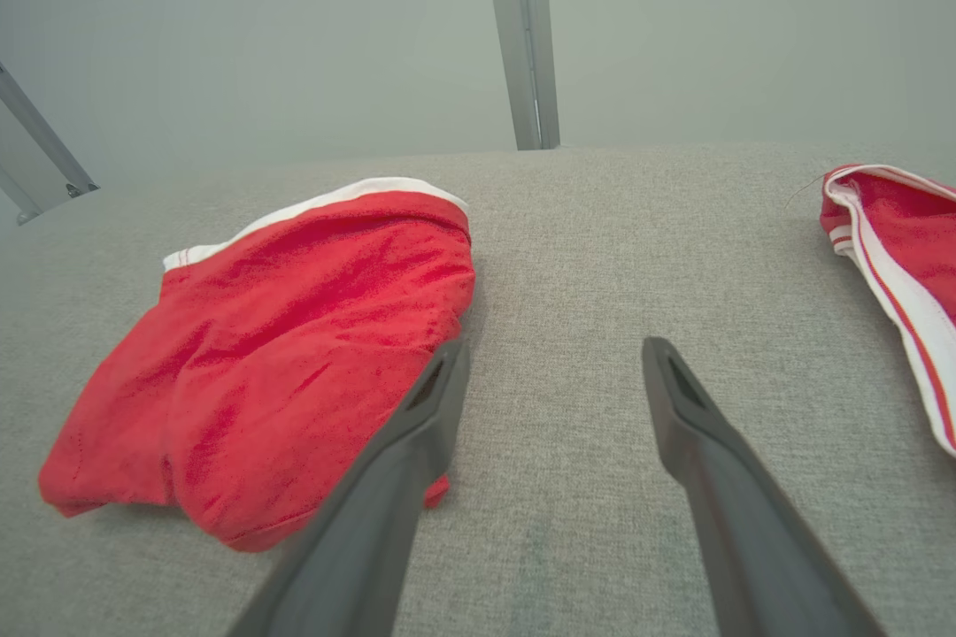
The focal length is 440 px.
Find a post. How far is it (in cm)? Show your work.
Pixel: (527, 72)
Edges: (505, 76), (554, 72)
Apparent span = √((554 - 505)² + (76 - 72)²) = 49 px
Real span ≈ 7.2 cm
Distance from the camera = focal length · real span / apparent span = 440 · 7.2 / 49 = 64.7 cm
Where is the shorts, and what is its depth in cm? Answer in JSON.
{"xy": [274, 354], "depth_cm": 17.1}
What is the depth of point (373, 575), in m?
0.060
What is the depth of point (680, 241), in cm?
26.0
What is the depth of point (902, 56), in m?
0.539
